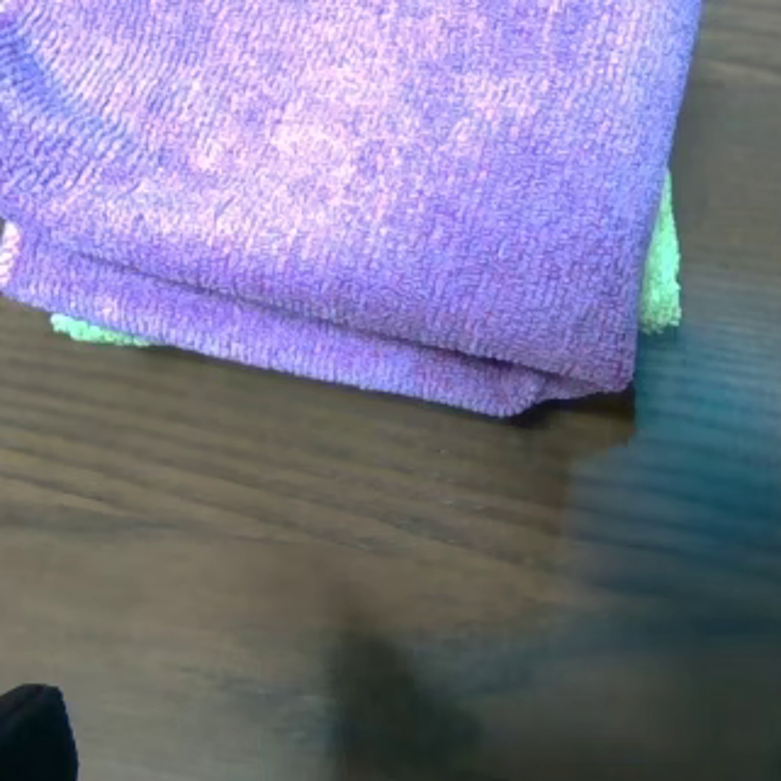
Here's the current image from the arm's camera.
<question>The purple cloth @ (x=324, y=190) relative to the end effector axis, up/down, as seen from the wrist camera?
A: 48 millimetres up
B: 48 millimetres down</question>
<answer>A: 48 millimetres up</answer>
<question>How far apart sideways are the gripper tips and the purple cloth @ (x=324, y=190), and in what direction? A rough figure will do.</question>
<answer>18 millimetres to the left.</answer>
